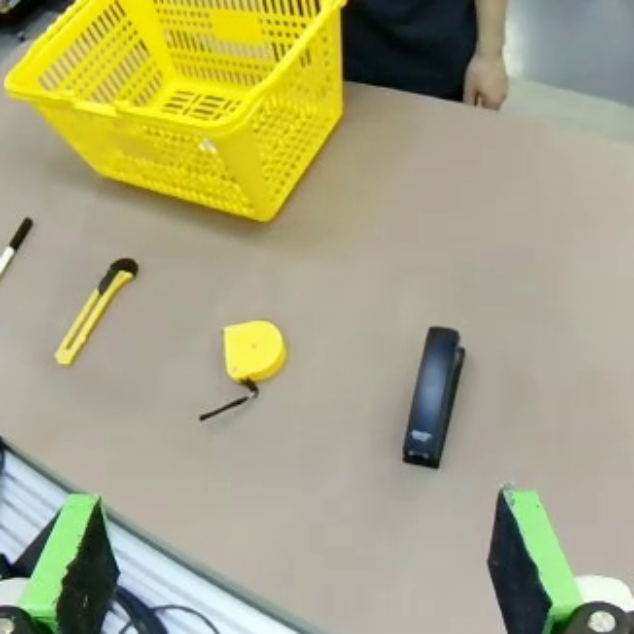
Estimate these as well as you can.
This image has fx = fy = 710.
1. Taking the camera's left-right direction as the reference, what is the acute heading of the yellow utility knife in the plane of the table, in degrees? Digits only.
60
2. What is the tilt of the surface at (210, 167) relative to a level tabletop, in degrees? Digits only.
81
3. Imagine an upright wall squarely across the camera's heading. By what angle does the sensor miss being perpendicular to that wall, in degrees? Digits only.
34
